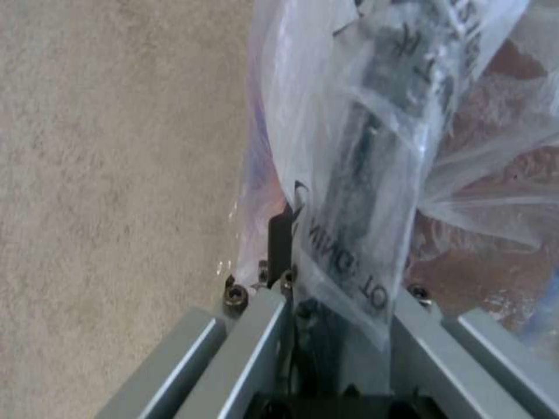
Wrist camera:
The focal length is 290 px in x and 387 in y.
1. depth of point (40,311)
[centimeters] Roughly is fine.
From where the picture was taken, point (40,311) is about 43 cm away.
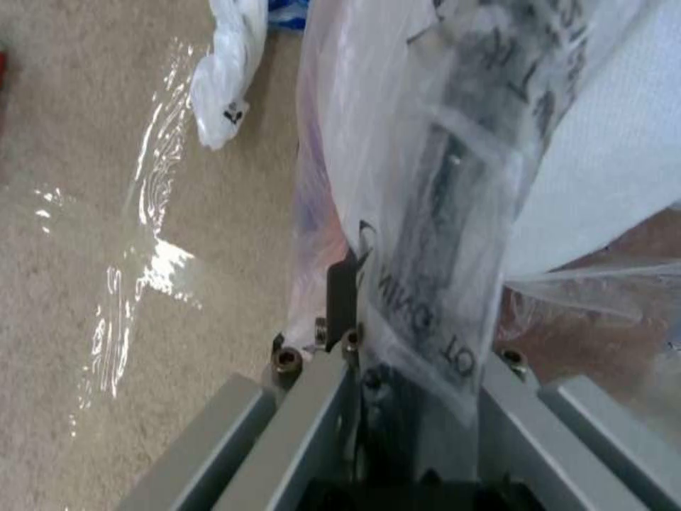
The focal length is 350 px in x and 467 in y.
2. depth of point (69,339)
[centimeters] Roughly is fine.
From where the picture was taken, point (69,339) is about 39 cm away.
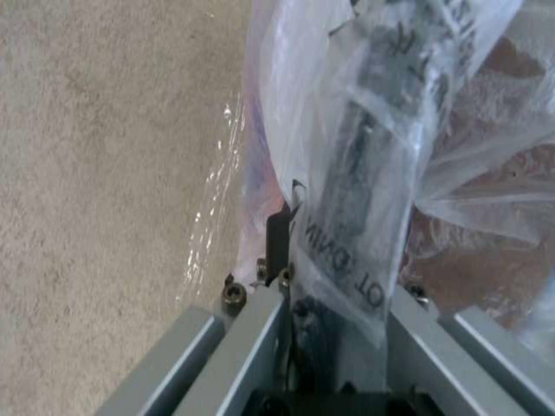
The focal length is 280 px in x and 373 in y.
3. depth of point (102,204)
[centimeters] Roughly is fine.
From where the picture was taken, point (102,204) is about 41 cm away.
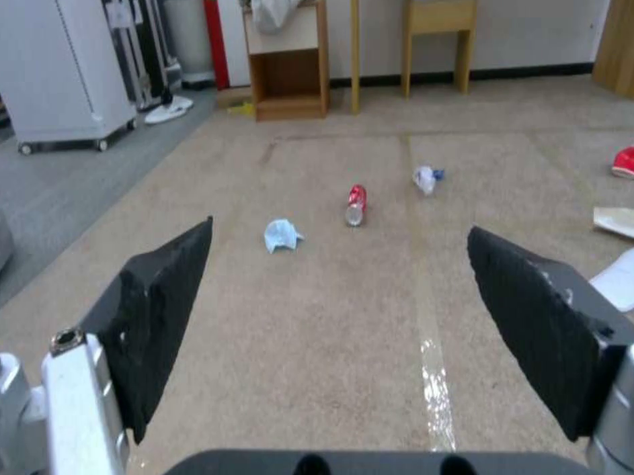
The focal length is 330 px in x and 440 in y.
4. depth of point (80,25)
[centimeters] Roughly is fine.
From where the picture was taken, point (80,25) is about 156 cm away.
